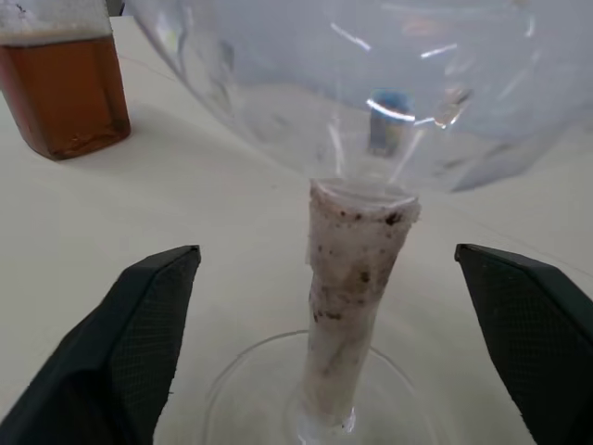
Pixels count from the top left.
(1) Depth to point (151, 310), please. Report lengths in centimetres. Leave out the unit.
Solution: 6.8
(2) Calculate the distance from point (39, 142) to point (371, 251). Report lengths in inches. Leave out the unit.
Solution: 9.0
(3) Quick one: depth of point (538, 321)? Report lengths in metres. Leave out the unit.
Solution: 0.068
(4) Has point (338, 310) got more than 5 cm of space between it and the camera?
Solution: yes
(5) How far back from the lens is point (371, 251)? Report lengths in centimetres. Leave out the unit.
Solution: 7.0
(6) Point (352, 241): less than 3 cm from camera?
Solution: no
